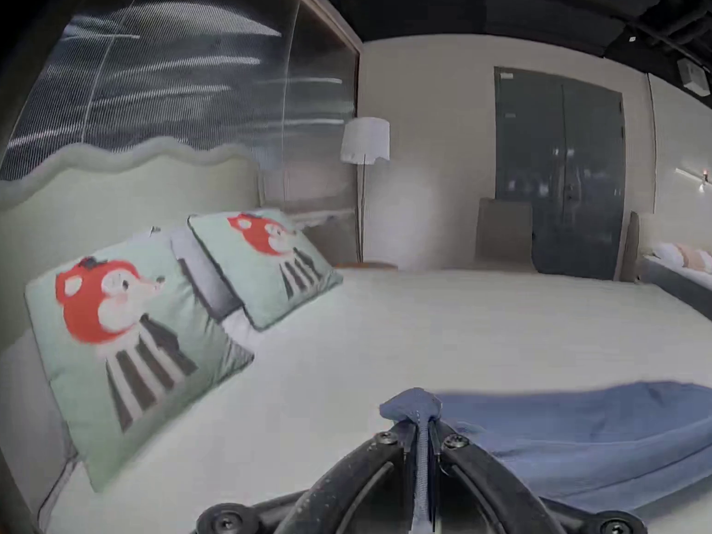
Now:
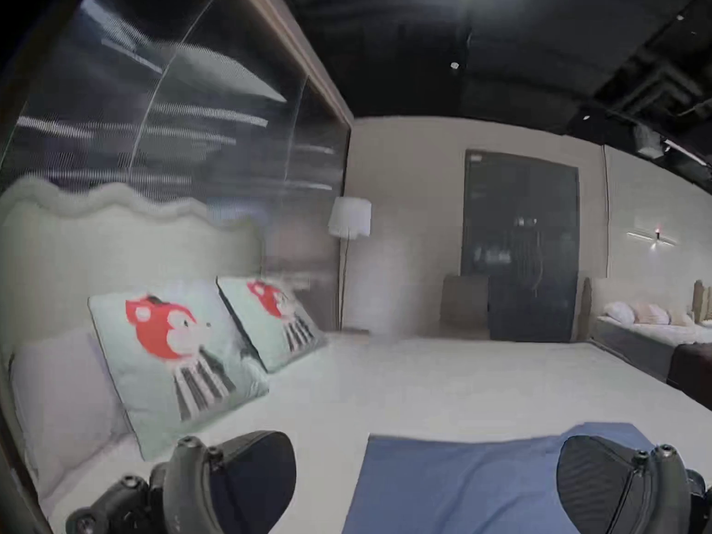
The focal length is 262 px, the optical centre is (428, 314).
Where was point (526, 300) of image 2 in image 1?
[567, 232]
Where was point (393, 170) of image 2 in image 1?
[412, 90]
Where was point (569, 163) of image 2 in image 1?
[612, 88]
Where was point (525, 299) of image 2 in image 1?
[567, 232]
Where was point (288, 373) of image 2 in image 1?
[285, 328]
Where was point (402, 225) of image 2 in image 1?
[426, 148]
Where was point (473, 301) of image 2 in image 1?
[514, 230]
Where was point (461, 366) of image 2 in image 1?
[519, 308]
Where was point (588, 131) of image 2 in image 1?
[631, 56]
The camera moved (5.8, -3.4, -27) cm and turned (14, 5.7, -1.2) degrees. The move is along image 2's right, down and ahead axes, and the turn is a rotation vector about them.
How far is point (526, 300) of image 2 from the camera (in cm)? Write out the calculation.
In image 1: (567, 232)
Lens distortion: too large to triangulate
Estimated depth ≈ 290.7 cm
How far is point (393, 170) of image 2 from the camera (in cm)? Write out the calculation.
In image 1: (412, 90)
Lens distortion: too large to triangulate
Estimated depth ≈ 268.9 cm
